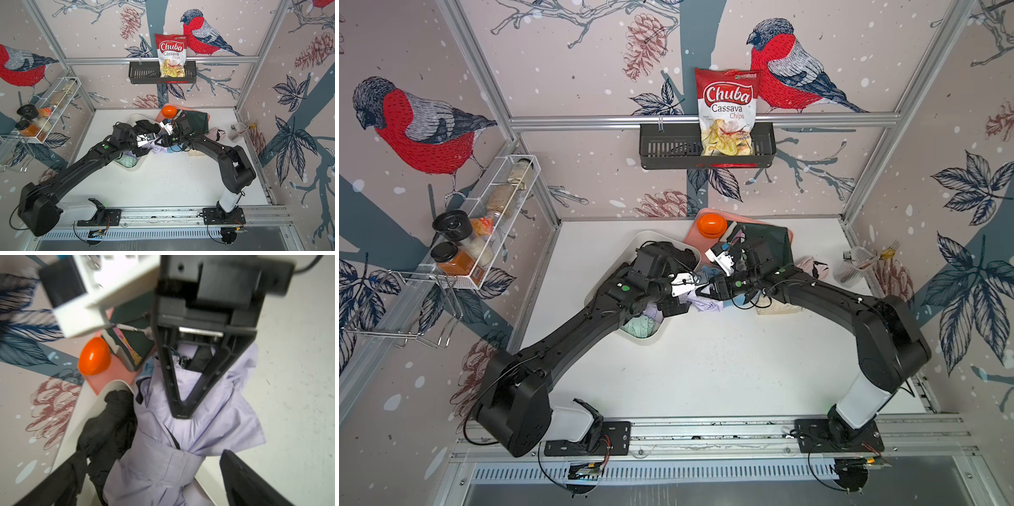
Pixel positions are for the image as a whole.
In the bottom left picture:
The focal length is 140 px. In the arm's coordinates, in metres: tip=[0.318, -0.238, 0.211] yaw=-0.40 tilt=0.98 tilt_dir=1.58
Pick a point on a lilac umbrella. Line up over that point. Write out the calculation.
Lilac umbrella: pixel (227, 405)
Going straight down, the gripper lands at: (167, 454)
Offset right in the image ≈ 0.048 m
Offset up in the image ≈ 0.033 m
Image right, in the arm's axes = (cos(yaw), sin(yaw)) = (cos(-0.40), sin(-0.40)) = (0.921, -0.389)
Image up, in the arm's axes = (-sin(yaw), cos(yaw)) = (0.389, 0.921)
Move = offset right * image right + offset up * image up = 0.048 * (0.921, -0.389) + 0.033 * (0.389, 0.921) = (0.057, 0.012) m
Target = tip + move = (0.318, -0.238) + (0.057, 0.012) = (0.375, -0.226) m
Distance to move = sqrt(0.057^2 + 0.012^2) = 0.058 m
Lined up to begin with (within 0.02 m)? 0.058 >= 0.02, so no
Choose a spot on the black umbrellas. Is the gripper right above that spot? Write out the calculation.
Black umbrellas: pixel (106, 434)
Going straight down, the gripper lands at: (167, 454)
Offset right in the image ≈ -0.205 m
Offset up in the image ≈ 0.020 m
Image right, in the arm's axes = (cos(yaw), sin(yaw)) = (cos(-0.40), sin(-0.40)) = (0.921, -0.389)
Image up, in the arm's axes = (-sin(yaw), cos(yaw)) = (0.389, 0.921)
Move = offset right * image right + offset up * image up = -0.205 * (0.921, -0.389) + 0.020 * (0.389, 0.921) = (-0.181, 0.098) m
Target = tip + move = (0.318, -0.238) + (-0.181, 0.098) = (0.137, -0.140) m
Distance to move = sqrt((-0.181)^2 + 0.098^2) = 0.206 m
Lined up (within 0.02 m)? 0.206 >= 0.02, so no
